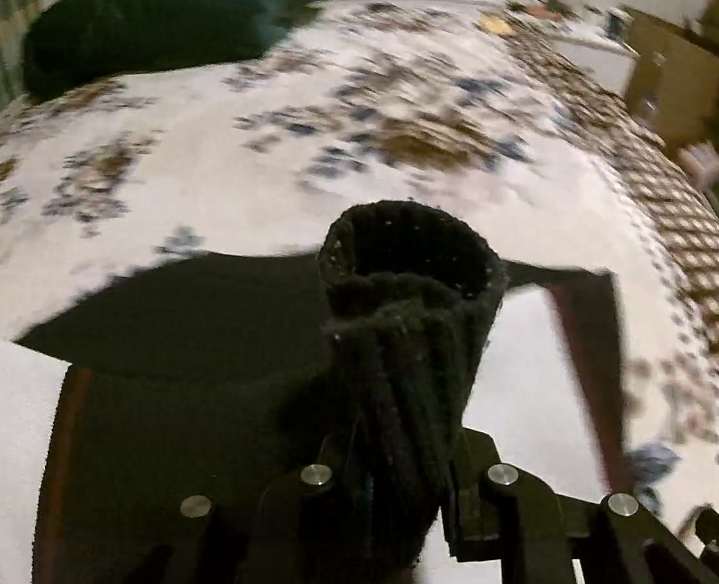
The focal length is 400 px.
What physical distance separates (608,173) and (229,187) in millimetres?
457

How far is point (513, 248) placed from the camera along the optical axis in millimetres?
339

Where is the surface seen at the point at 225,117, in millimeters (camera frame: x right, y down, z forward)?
(-199, -249, 512)

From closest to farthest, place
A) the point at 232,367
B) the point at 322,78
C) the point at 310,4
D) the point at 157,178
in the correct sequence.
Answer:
the point at 232,367
the point at 157,178
the point at 322,78
the point at 310,4

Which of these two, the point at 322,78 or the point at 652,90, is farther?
the point at 652,90

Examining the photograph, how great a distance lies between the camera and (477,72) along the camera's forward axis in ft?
1.890

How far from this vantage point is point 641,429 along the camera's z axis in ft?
0.741

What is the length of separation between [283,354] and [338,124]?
0.325 meters

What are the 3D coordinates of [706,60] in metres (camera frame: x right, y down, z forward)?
(1.262, -0.891, 0.849)

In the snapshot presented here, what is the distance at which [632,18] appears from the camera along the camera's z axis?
98.1 centimetres

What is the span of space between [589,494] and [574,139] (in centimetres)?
44.8

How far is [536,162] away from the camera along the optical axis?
41.9 centimetres

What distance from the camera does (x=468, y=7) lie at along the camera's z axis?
3.099 feet

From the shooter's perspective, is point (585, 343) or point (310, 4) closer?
point (585, 343)

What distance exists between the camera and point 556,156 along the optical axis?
1.404ft

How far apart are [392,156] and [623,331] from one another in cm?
30.3

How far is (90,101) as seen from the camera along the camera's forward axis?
0.619m

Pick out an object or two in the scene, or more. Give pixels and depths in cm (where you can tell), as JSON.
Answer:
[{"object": "white rectangular mat", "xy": [524, 373], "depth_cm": 26.1}, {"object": "wooden cabinet", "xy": [678, 71], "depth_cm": 93.3}, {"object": "dark green pillow", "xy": [171, 7], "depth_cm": 62.4}, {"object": "black knitted sock", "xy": [408, 322]}]
